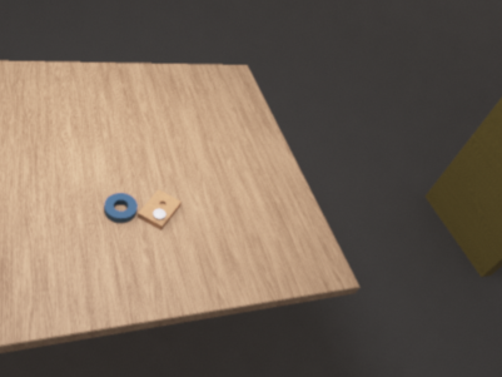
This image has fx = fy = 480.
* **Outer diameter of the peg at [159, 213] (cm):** 2.7
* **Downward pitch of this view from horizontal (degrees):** 45
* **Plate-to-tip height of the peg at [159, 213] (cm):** 0.8
